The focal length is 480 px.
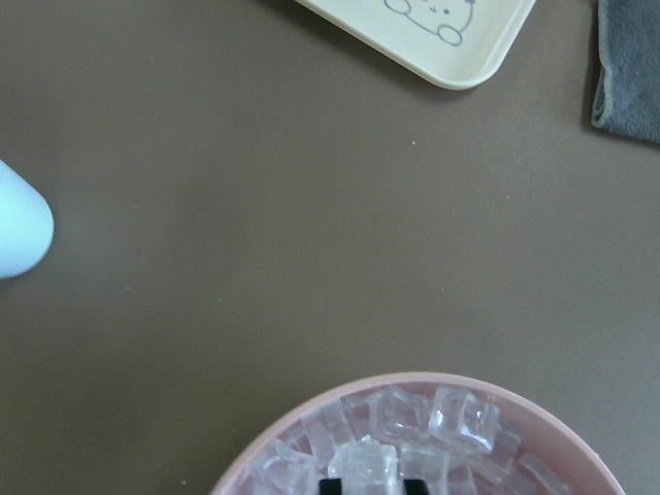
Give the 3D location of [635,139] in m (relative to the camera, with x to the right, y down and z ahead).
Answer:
(0.211, -0.074, 0.330)

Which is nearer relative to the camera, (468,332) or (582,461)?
(582,461)

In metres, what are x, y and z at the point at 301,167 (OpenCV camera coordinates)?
(-0.019, -0.050, 0.305)

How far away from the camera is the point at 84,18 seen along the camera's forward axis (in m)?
0.31

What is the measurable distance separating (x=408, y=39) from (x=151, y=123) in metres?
0.18

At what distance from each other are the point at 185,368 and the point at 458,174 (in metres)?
0.21

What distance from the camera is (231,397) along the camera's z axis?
0.28 m

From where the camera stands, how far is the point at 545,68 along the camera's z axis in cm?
33.1

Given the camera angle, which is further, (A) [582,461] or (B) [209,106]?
(B) [209,106]

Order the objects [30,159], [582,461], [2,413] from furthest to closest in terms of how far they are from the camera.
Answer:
[30,159]
[2,413]
[582,461]

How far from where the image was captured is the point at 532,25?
33.5cm

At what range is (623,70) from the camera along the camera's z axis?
0.33 m

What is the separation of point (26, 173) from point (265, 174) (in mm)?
144

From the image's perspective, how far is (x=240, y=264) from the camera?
0.29 meters

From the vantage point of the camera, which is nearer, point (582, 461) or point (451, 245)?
point (582, 461)

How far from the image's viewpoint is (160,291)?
0.938 ft

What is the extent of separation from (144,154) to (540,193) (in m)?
0.26

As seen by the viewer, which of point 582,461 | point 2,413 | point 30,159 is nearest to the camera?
point 582,461

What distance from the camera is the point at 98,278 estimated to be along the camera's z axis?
284 millimetres

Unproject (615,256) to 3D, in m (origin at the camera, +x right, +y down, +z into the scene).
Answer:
(0.189, 0.007, 0.317)

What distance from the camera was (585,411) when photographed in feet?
0.98

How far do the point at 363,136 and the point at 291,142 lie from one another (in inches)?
1.86

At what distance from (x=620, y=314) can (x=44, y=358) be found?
0.36 meters
